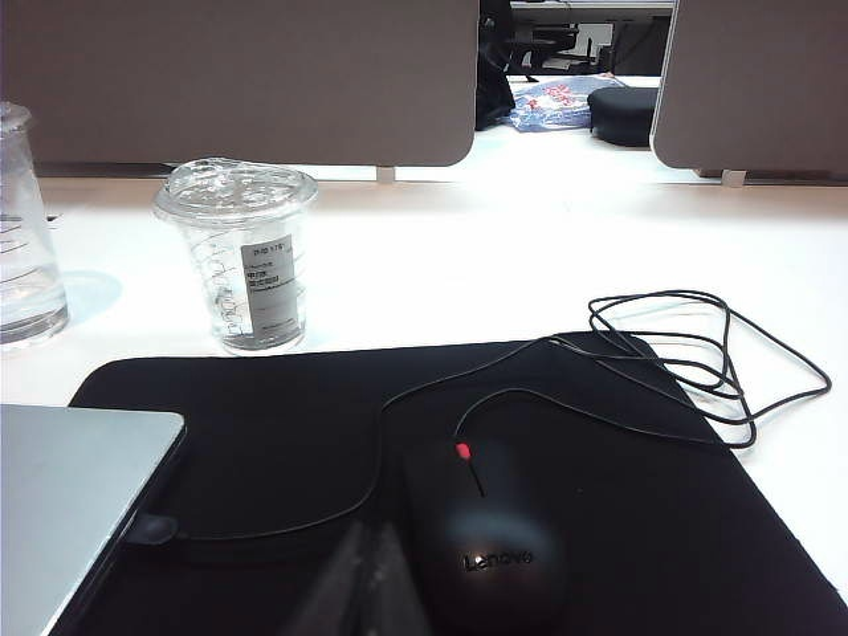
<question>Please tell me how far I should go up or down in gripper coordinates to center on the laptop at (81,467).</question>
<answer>The up/down offset of the laptop at (81,467) from the tool axis, in the tool frame, is 0.124 m down.</answer>
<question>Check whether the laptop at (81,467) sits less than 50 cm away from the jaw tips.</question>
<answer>yes</answer>
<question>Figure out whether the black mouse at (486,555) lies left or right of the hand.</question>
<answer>From what I can see, right.</answer>
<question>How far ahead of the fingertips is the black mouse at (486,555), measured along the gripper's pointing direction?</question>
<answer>Something like 0.089 m.</answer>
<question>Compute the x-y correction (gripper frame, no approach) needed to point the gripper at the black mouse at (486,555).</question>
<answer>Move the gripper 0.028 m to the right and 0.119 m down.</answer>
